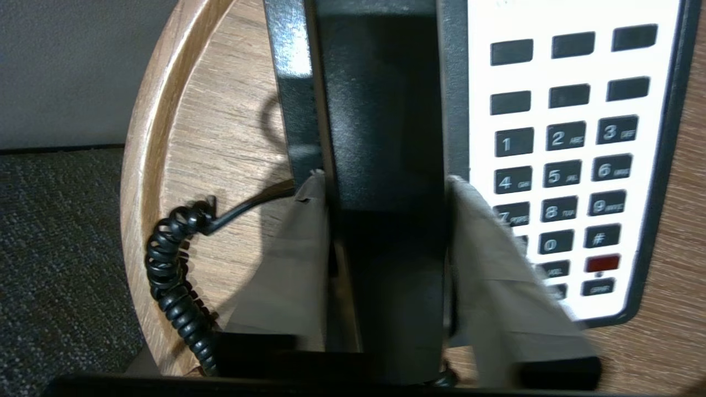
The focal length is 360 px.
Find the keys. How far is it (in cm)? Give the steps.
Pixel: (567, 138)
Opposite edges: (547, 138), (584, 133)
Size in the image = sqrt((584 - 547)^2 + (138 - 133)^2) = 37 px
Actual size: about 1.6 cm
Depth = focal length * actual size / size in the image = 360 * 1.6 / 37 = 15.6 cm
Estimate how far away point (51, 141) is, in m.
0.39
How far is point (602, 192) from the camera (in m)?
0.17
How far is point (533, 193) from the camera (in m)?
0.16
